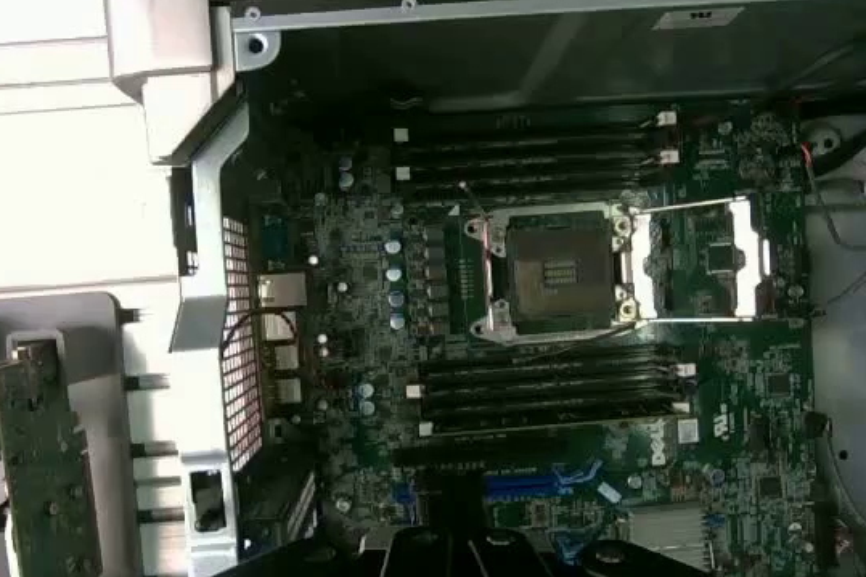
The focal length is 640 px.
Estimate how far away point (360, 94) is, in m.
0.308
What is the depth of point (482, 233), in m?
0.349
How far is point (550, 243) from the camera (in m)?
0.350
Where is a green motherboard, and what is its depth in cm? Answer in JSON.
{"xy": [482, 339], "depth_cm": 35.2}
